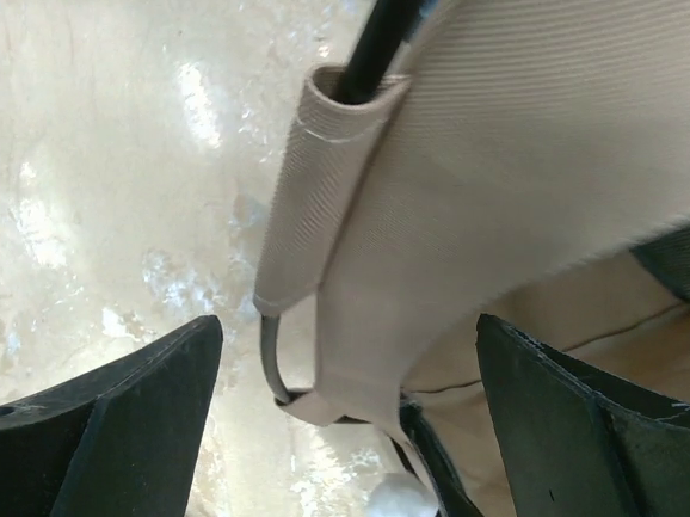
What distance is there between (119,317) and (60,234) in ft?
0.251

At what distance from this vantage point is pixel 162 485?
0.103 meters

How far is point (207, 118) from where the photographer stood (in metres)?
0.387

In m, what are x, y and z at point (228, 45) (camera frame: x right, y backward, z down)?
(-0.097, -0.397, -0.178)

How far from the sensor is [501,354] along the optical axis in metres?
0.123

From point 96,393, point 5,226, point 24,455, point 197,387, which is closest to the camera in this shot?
point 24,455

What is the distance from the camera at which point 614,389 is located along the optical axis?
0.084m

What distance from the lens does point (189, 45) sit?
1.279ft

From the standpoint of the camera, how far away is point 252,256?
38.1cm

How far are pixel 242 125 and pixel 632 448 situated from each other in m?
0.375

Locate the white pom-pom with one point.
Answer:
[398,502]

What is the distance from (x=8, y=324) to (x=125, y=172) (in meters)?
0.140

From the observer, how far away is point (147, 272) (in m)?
0.365

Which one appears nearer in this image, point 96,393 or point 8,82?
point 96,393

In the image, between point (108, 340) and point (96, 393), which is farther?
point (108, 340)

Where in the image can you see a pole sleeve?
(319, 179)

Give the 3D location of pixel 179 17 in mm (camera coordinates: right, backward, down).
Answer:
(-136, -391, -199)

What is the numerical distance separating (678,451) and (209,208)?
0.362 meters

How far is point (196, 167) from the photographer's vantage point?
381mm
